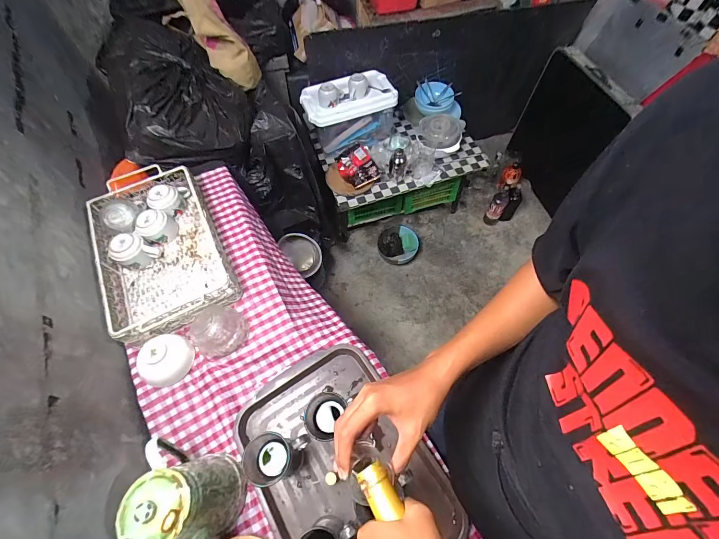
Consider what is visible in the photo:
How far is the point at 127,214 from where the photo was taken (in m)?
0.815

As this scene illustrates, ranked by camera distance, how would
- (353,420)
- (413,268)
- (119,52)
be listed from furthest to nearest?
(413,268)
(119,52)
(353,420)

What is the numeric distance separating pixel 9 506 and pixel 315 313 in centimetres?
54.8

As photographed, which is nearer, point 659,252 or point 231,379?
point 659,252

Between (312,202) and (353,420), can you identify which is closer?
(353,420)

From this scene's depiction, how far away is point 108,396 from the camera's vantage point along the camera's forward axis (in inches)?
24.21

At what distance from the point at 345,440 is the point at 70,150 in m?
1.138

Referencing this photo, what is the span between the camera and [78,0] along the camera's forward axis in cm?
127.6

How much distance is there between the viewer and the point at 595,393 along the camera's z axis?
244 millimetres

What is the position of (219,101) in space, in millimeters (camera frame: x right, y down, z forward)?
(-437, -526, 1007)

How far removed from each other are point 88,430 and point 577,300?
2.384 ft

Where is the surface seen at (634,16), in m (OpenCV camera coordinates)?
(1.155, -1.062, 1.352)

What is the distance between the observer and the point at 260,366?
0.717 metres

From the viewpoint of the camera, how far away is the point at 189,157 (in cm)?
94.6

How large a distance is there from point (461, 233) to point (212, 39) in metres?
1.400

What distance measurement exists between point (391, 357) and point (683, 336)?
133.7 centimetres

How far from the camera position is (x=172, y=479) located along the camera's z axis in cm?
46.2

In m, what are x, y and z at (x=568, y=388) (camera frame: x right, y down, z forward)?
(0.187, 0.106, 0.288)

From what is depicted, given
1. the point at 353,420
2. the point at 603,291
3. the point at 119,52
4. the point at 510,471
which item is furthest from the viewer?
the point at 119,52

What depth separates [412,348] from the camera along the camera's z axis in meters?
1.491

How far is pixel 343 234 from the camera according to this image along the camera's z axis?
174.3 cm

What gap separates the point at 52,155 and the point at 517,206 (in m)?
1.908

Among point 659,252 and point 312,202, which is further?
point 312,202
